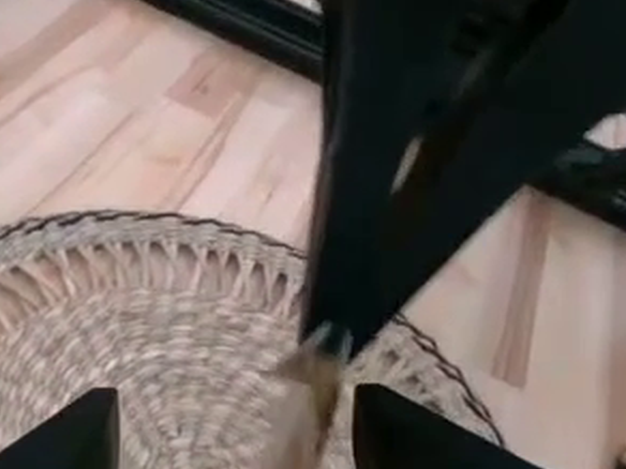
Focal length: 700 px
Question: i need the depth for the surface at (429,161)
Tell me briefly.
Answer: Measured from the camera, the surface at (429,161) is 12.8cm away.

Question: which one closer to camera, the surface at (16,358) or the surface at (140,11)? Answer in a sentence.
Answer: Out of the surface at (16,358) and the surface at (140,11), closest to the camera is the surface at (16,358).

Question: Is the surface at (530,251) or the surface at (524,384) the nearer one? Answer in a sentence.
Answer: Checking the surface at (530,251) against the surface at (524,384), the one with less depth is the surface at (524,384).

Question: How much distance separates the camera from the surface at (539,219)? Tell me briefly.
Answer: The surface at (539,219) appears at a camera distance of 58.2cm.

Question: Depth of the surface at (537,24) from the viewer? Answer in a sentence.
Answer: In camera coordinates, the surface at (537,24) has a depth of 12.0cm.

